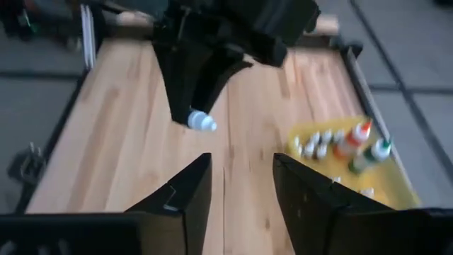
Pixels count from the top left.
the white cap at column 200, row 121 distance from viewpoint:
20.5 cm
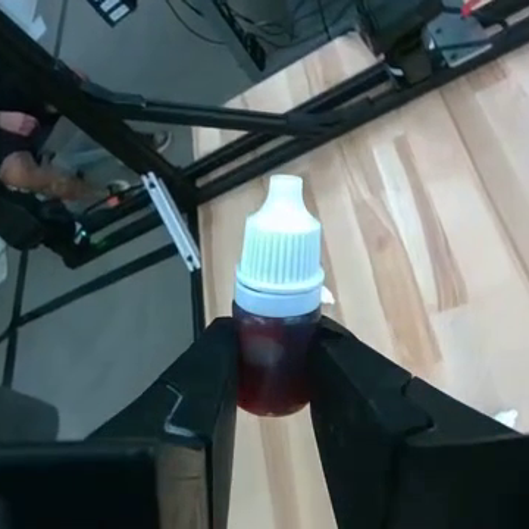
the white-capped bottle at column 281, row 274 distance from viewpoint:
8.9 cm
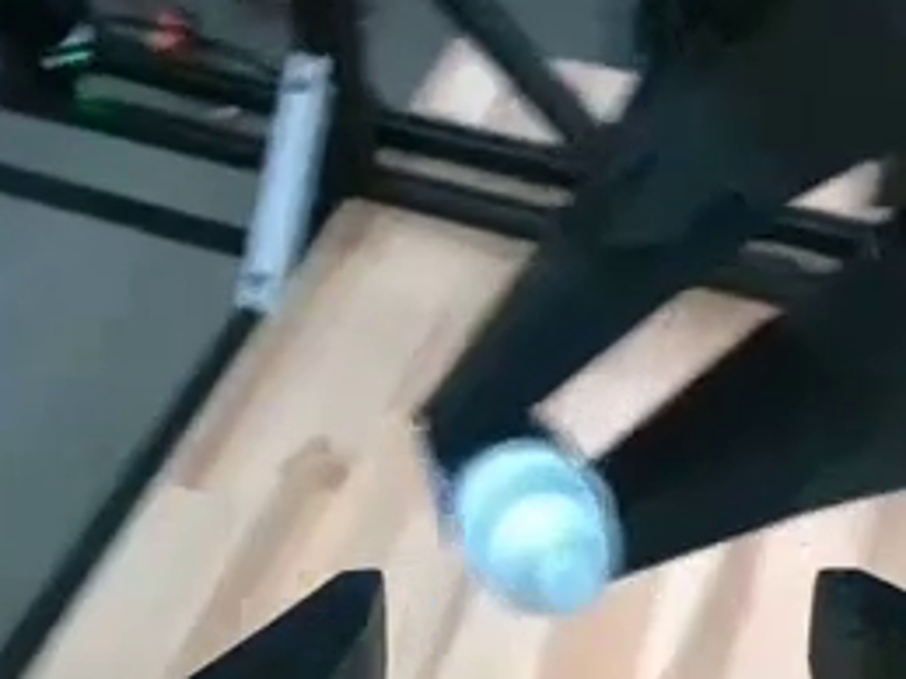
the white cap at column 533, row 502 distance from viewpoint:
12.9 cm
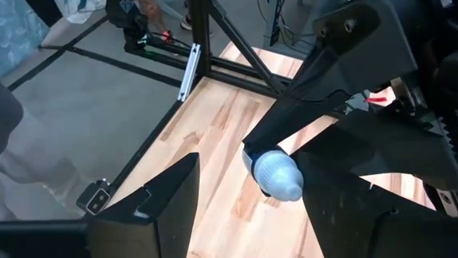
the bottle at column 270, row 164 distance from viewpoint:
10.8 cm
